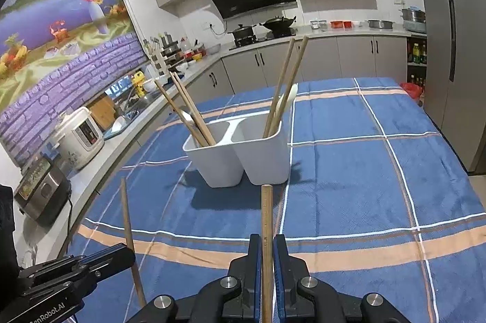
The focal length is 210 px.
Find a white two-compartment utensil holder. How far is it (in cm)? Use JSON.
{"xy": [239, 148], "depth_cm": 28.2}
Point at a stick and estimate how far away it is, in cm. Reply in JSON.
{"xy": [135, 273], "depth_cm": 15.7}
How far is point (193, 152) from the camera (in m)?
0.30
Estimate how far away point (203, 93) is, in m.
1.58
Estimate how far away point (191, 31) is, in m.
2.10
